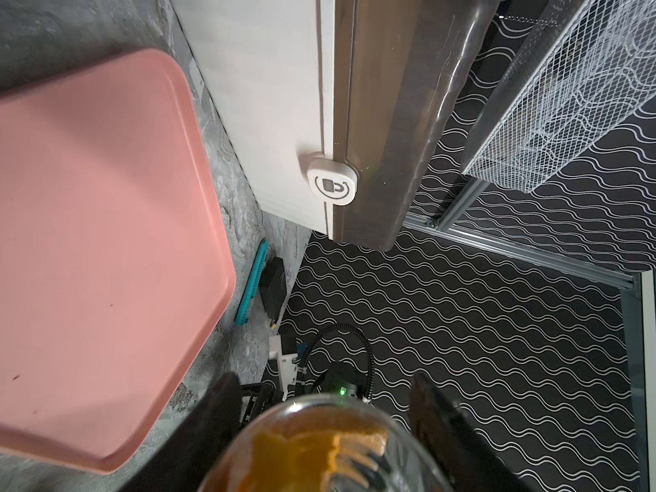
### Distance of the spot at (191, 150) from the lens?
roughly 25.0 cm

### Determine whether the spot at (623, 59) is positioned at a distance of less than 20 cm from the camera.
no

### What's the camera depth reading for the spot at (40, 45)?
roughly 13.2 cm

